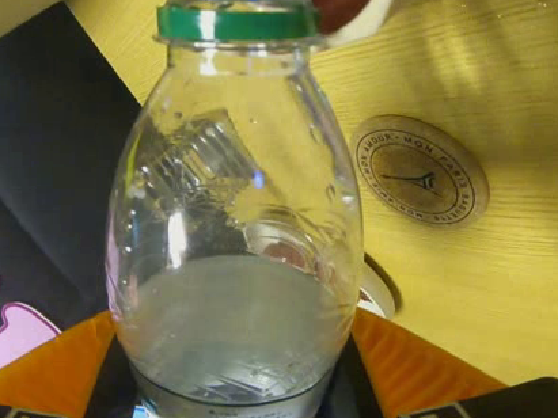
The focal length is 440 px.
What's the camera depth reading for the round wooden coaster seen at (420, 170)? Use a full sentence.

The z-distance from the camera to the round wooden coaster seen at (420, 170) is 28.3 centimetres.

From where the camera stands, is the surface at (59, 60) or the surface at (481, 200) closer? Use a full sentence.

Looking at the surface at (59, 60) and the surface at (481, 200), the camera sits closer to the surface at (481, 200).

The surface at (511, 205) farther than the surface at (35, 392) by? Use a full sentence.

Taking the surface at (35, 392) as the reference, the surface at (511, 205) is farther away by 16.4 centimetres.

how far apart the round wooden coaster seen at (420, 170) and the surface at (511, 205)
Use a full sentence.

As the crow flies, the round wooden coaster seen at (420, 170) to the surface at (511, 205) is 6.7 centimetres.

